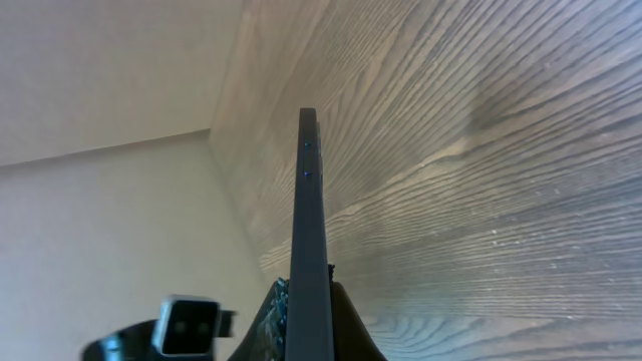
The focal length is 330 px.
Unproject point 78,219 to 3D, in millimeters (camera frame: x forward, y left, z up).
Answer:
(776, 576, -96)

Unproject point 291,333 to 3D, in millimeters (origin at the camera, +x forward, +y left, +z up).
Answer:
(62, 5, -29)

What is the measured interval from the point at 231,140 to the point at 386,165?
52.4cm

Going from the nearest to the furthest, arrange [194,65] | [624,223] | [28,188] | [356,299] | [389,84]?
[624,223]
[389,84]
[356,299]
[194,65]
[28,188]

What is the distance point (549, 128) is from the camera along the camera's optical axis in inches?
8.87

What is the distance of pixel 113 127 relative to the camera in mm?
725

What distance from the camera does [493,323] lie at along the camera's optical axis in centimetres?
31.2

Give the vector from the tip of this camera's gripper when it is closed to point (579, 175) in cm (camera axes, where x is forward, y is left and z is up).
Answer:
(12.4, -17.7, 3.7)

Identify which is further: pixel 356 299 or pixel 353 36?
pixel 356 299

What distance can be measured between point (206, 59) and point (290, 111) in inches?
9.72

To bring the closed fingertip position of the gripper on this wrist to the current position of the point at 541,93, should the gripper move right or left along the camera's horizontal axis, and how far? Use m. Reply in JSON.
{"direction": "right", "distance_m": 0.155}

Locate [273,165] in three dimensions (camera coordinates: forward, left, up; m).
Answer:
(0.634, 0.087, 0.025)

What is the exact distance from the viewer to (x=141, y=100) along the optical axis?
0.676 meters

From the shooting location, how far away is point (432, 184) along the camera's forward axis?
0.324m

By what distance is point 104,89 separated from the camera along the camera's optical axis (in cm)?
60.0

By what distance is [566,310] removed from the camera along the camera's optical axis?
25.1cm

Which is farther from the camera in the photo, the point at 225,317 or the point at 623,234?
the point at 225,317

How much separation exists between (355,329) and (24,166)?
995 millimetres

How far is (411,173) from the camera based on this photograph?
34.3cm

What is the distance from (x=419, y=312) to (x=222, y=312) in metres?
0.243

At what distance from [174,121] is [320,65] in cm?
52.6

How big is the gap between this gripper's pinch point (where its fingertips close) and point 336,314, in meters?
0.026

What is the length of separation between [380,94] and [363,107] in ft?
0.103

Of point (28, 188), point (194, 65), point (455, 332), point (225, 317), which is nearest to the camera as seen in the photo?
point (225, 317)

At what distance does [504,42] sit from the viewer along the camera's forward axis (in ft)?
0.765

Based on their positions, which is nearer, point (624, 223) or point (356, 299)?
point (624, 223)

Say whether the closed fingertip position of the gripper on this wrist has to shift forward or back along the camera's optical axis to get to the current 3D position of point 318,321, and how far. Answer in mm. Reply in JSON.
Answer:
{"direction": "back", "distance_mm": 32}
